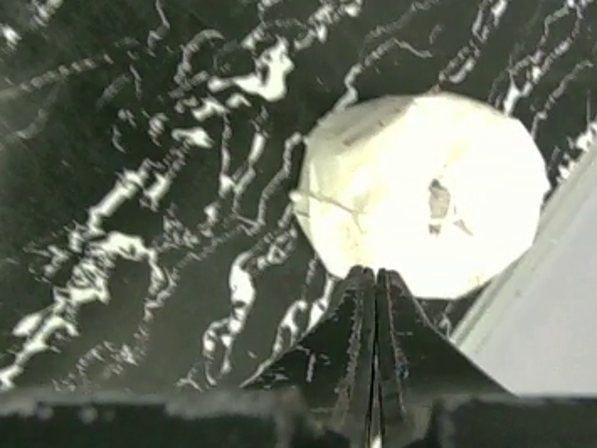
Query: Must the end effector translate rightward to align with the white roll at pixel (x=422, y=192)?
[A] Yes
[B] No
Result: [A]
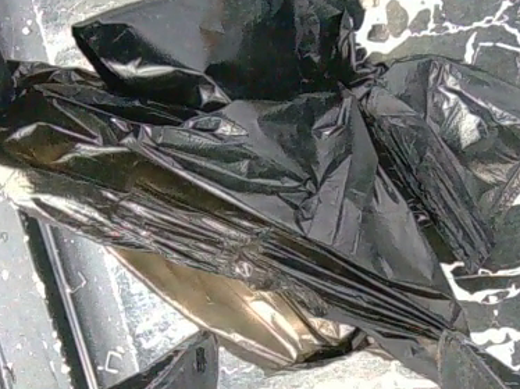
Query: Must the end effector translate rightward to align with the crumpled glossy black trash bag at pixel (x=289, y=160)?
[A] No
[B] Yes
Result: [A]
